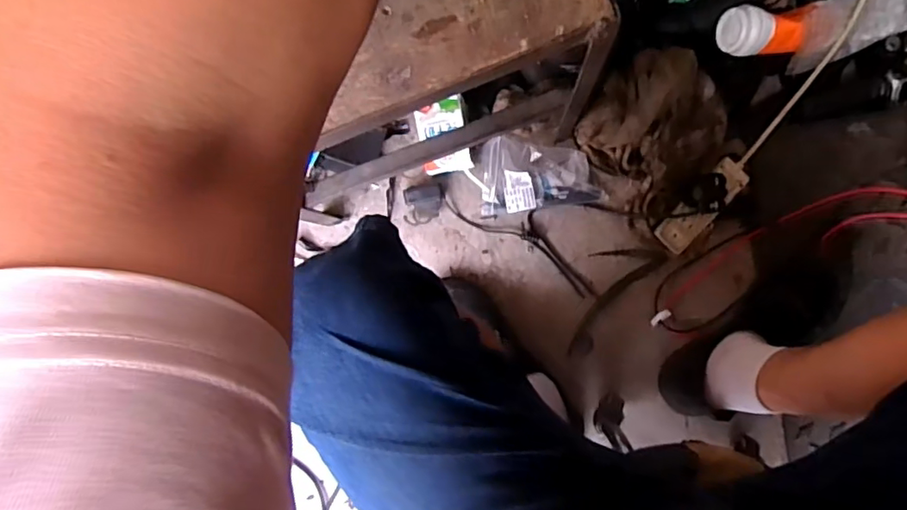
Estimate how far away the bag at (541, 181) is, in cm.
78.4
